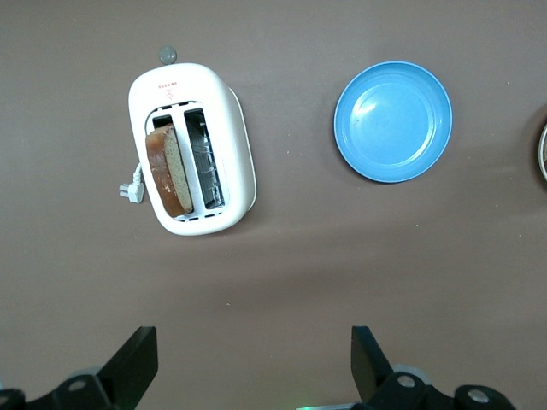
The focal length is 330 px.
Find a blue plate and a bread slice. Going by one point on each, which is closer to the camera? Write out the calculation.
Blue plate: at (394, 110), depth: about 56.3 cm
Bread slice: at (162, 144), depth: about 36.3 cm
Depths: 36.3 < 56.3
Closer to the camera: bread slice
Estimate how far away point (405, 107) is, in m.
0.56
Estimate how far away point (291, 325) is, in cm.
63.4
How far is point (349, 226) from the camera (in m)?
0.60
